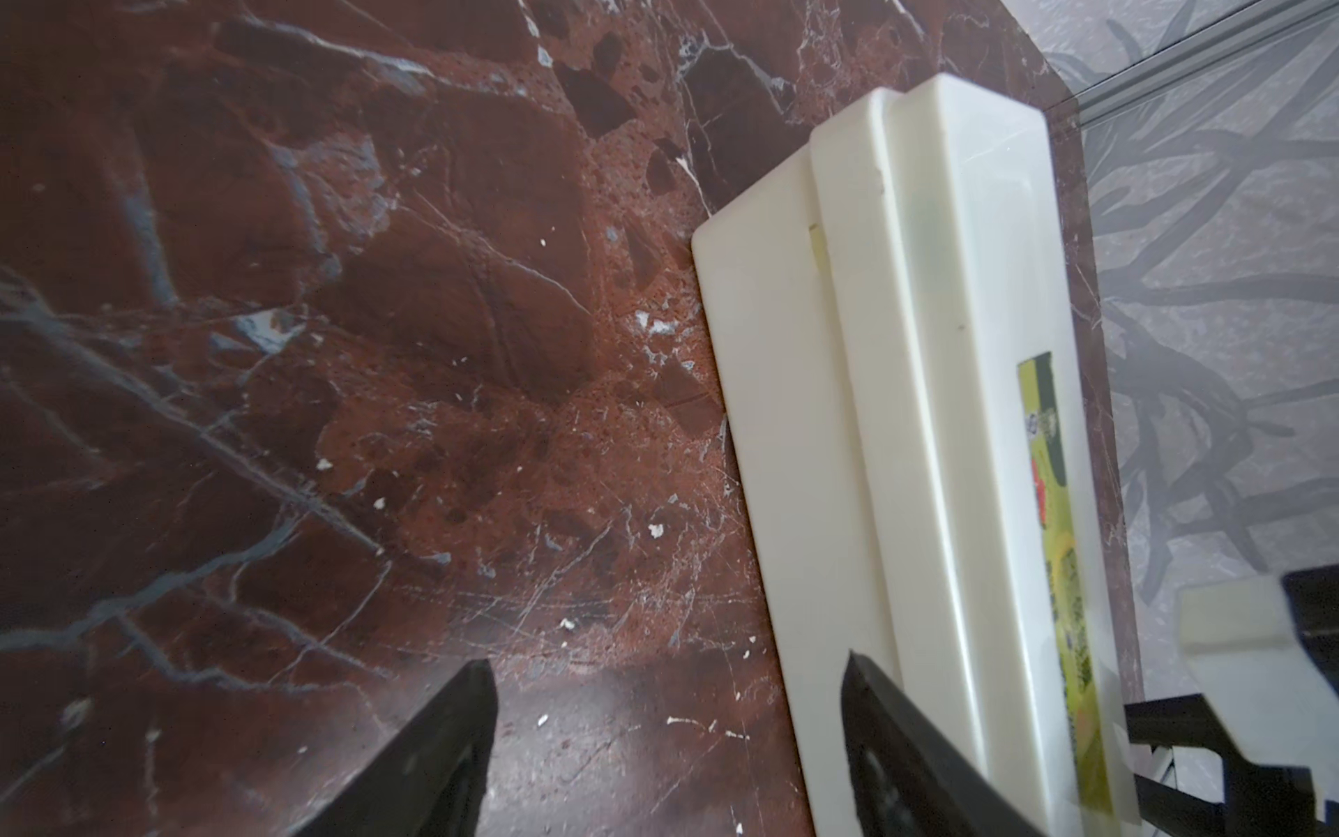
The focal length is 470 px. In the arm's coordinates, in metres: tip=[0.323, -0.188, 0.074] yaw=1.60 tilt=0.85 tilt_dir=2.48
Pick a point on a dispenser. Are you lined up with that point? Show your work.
Dispenser: at (942, 363)
Spot straight below the gripper: (546, 617)
Error right in the image ≈ 0.066 m
Error up in the image ≈ 0.065 m
Image right, in the arm's axes = (cos(yaw), sin(yaw)) = (cos(1.60), sin(1.60)) = (-0.029, 1.000)
Image up, in the arm's axes = (-sin(yaw), cos(yaw)) = (-1.000, -0.029)
Move = error right × image right + error up × image up = 0.066 × (-0.029, 1.000) + 0.065 × (-1.000, -0.029) = (-0.067, 0.064) m
Target = tip + move = (0.323, -0.188) + (-0.067, 0.064) = (0.256, -0.124) m
Distance to move = √((-0.067)² + 0.064²) = 0.093 m
Lined up (within 0.02 m)? 0.093 ≥ 0.02, so no
